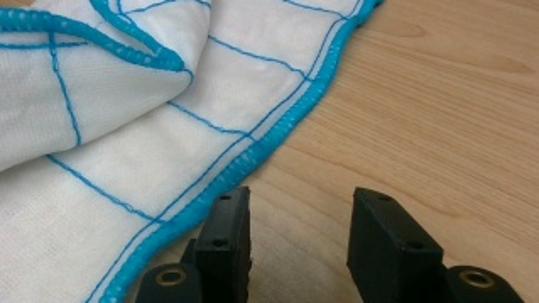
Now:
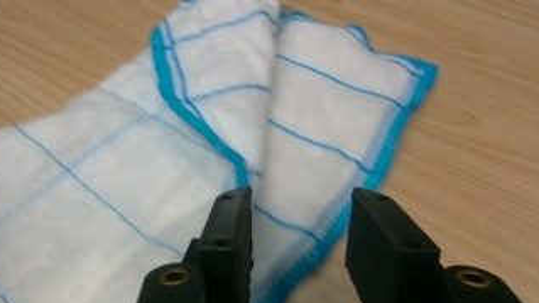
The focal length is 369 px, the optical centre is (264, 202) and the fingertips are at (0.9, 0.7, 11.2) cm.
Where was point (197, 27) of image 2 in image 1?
out of view
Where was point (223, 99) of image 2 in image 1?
[159, 8]
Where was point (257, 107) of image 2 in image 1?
[195, 16]
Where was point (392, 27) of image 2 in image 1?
out of view
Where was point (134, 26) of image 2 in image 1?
out of view
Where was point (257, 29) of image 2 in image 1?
out of view
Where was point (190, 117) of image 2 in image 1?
[123, 24]
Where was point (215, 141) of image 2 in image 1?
[149, 41]
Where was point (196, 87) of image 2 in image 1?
[132, 4]
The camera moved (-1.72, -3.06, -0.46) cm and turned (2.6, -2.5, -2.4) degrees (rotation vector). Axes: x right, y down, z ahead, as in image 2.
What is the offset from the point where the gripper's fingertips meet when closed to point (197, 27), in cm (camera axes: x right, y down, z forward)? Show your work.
Match in image 1: out of view, so can't triangulate
Depth by eye ≈ 19.7 cm
Right of the camera = (x − centre x) × depth ÷ focal length = (197 − 264) × 19.7 ÷ 369 = -3.6 cm
Down from the camera = (y − centre y) × depth ÷ focal length = (27 − 202) × 19.7 ÷ 369 = -9.3 cm
Offset = (right, down, depth) − fingertips = (-3.6, -9.3, 19.7) − (0.9, 0.7, 11.2) = (-4.5, -10.0, 8.5) cm
Between the fingers? no
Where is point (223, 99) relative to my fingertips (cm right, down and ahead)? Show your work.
Match in image 1: (159, 8)
Lens distortion: small
Corrected for the turn = (159, 8) rotated by (-2.6, 2.5, 2.4) degrees = (186, 27)
Disparity in y = 27 − 99 = -72 px
Pixels from centre = 27 − 202 = -175 px
Depth = (focal length × move down − pixels from centre × move ahead) ÷ disparity = (369 × (-3.06) − (-175) × (-0.46)) ÷ (-72) = (-1129.14 − 80.5) ÷ (-72) = -1209.64 ÷ (-72) = 16.8 cm
Right of the camera = (x − centre x) × depth ÷ focal length = (223 − 264) × 16.8 ÷ 369 = -1.9 cm
Down from the camera = (y − centre y) × depth ÷ focal length = (99 − 202) × 16.8 ÷ 369 = -4.7 cm
Offset = (right, down, depth) − fingertips = (-1.9, -4.7, 16.8) − (0.9, 0.7, 11.2) = (-2.8, -5.4, 5.6) cm
Between the fingers? no
